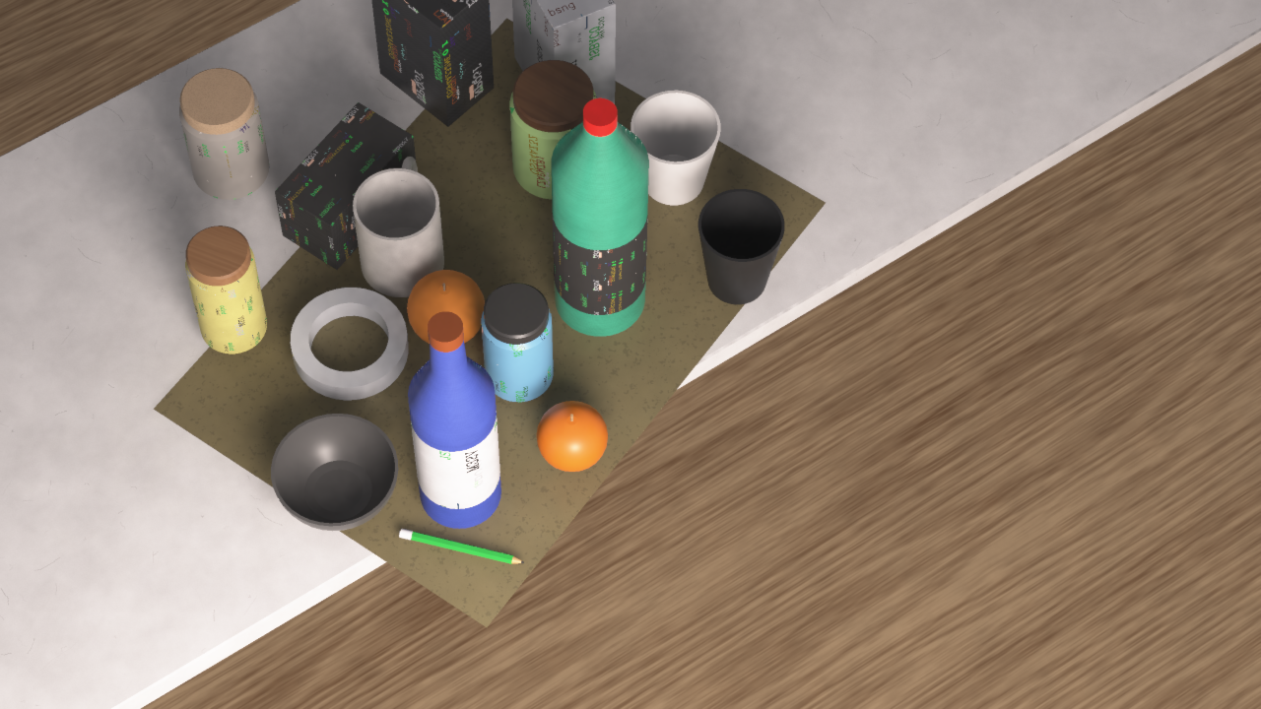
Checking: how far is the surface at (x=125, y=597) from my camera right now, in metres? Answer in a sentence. Relative to the camera, the surface at (x=125, y=597) sits at a depth of 2.54 meters.
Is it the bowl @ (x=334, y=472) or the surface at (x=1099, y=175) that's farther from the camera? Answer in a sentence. Between the bowl @ (x=334, y=472) and the surface at (x=1099, y=175), the more distant from the lens is the surface at (x=1099, y=175).
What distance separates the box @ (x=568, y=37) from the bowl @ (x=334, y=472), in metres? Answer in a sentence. The straight-line distance between the box @ (x=568, y=37) and the bowl @ (x=334, y=472) is 0.47 meters.
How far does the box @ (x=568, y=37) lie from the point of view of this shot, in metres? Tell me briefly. Measured from the camera, the box @ (x=568, y=37) is 2.69 meters away.
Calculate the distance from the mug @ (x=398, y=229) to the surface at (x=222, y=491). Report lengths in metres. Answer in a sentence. The distance separating the mug @ (x=398, y=229) and the surface at (x=222, y=491) is roughly 0.32 meters.
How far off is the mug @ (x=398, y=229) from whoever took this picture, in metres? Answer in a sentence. In this image, the depth of the mug @ (x=398, y=229) is roughly 2.74 meters.
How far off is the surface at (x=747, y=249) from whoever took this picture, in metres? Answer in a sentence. The surface at (x=747, y=249) lies at roughly 2.72 meters from the camera.
